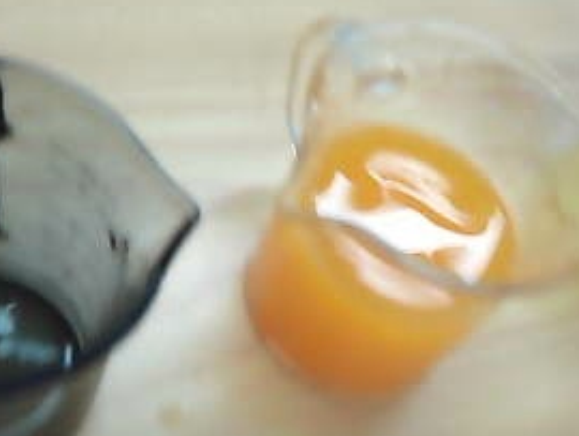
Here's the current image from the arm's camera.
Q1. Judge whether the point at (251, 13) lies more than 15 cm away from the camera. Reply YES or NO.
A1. YES

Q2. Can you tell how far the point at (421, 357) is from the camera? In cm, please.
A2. 19.4

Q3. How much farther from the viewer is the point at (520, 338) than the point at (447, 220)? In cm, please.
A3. 4.1

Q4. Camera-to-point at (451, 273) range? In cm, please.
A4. 17.4

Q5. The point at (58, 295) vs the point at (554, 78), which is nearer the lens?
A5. point at (58, 295)

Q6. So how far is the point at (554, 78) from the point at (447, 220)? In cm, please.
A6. 10.6

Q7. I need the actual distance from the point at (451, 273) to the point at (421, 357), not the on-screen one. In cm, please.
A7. 2.7

